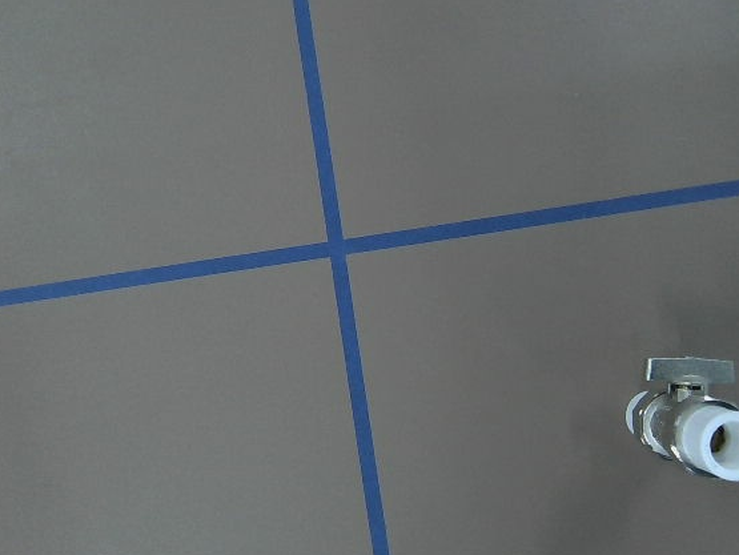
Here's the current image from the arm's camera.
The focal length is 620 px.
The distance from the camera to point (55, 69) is 16 inches.
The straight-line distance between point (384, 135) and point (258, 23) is 4 inches.
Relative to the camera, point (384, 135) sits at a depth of 16 inches.
